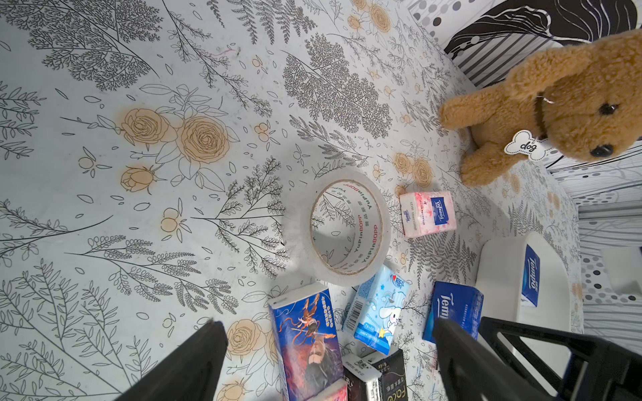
Which side of the image is free of the pink packet seen at (426, 208), right or left?
Left.
Suppose the arm on whichever side of the frame is closer handles the pink packet seen at (426, 208). Is that the right-side arm?
Yes.
